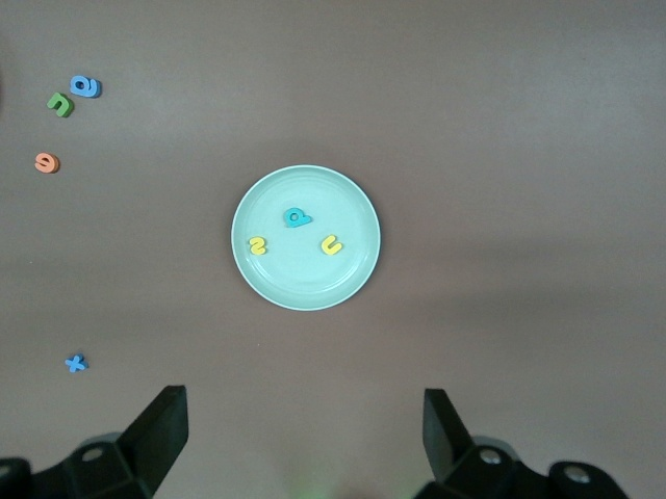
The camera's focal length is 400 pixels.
finger-to-green plate at (354, 269) gap = 40.3 cm
